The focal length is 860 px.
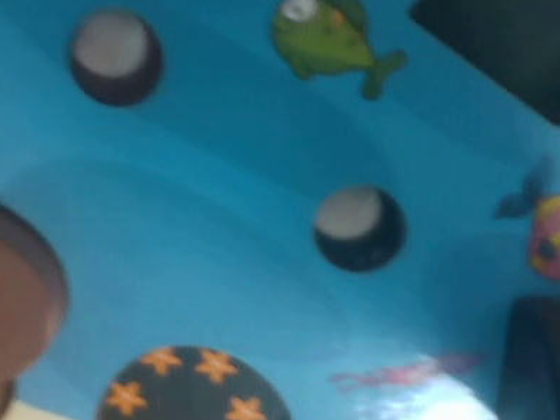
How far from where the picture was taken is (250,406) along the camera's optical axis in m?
0.139

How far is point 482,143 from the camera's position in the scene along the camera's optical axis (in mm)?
124

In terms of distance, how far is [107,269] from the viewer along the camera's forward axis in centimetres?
13.0

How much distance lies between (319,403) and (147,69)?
0.059 m

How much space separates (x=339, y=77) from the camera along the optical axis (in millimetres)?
121

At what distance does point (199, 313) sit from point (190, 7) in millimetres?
46

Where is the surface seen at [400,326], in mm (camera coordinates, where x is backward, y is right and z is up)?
(-133, 18, -18)

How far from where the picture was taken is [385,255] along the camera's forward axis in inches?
5.12

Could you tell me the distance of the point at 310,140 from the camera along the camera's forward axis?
124mm

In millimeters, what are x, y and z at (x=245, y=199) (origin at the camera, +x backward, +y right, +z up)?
(-127, -5, 2)

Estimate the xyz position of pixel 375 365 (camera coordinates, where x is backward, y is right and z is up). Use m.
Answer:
(-0.136, 0.015, -0.024)

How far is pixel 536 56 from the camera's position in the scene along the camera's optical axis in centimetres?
12.0

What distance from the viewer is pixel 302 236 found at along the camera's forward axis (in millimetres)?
129

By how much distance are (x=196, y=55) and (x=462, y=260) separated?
49mm

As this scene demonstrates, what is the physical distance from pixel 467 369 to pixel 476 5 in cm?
5.5

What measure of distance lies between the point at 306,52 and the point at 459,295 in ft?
0.142

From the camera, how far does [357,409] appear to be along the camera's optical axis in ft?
0.454
